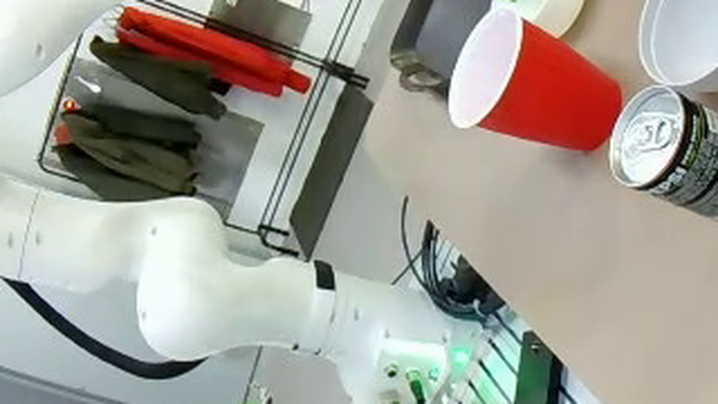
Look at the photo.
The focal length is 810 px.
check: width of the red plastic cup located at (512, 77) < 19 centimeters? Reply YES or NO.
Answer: YES
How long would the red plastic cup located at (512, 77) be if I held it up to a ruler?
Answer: roughly 13.1 centimeters
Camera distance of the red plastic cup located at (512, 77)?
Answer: roughly 55.6 centimeters
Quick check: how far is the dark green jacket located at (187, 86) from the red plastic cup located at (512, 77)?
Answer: roughly 394.9 centimeters
